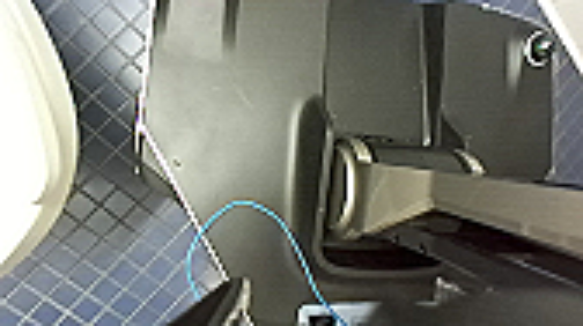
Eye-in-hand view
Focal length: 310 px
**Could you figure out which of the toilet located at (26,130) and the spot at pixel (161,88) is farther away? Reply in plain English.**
The spot at pixel (161,88) is the farther one.

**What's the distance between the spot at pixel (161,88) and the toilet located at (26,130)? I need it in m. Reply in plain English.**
approx 0.162 meters

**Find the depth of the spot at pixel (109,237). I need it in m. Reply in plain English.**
I'd estimate 0.671 meters.

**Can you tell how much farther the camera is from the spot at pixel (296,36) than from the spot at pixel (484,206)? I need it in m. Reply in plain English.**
About 0.212 meters further away.

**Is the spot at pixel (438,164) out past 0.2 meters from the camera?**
Yep.

